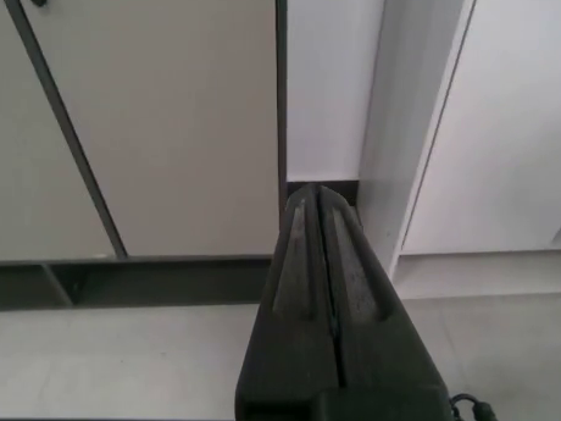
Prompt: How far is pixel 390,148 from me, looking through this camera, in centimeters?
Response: ~55.8 centimeters

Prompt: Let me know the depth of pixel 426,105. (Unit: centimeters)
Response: ~43.0 centimeters

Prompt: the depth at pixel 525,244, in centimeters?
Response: ~56.3 centimeters

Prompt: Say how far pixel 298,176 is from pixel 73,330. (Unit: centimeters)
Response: ~45.5 centimeters

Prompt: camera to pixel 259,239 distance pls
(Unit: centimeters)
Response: ~53.1 centimeters

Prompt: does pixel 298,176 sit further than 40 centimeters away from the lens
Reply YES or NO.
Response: YES

